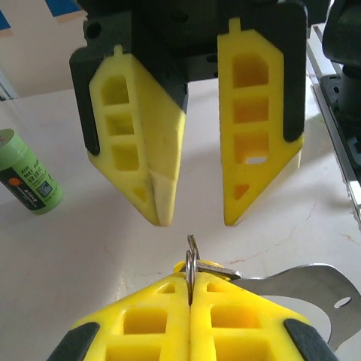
I want to know how far the point at x=283, y=89 is from the camera.
Answer: 0.088 meters
Determine whether the green cylinder near x=18, y=171 is positioned farther from the camera than the point at x=103, y=26.
Answer: Yes
i need the depth for the point at x=241, y=143
Answer: 0.096 meters
Between the point at x=140, y=31 and the point at x=197, y=223, which is at greater depth?
Answer: The point at x=197, y=223
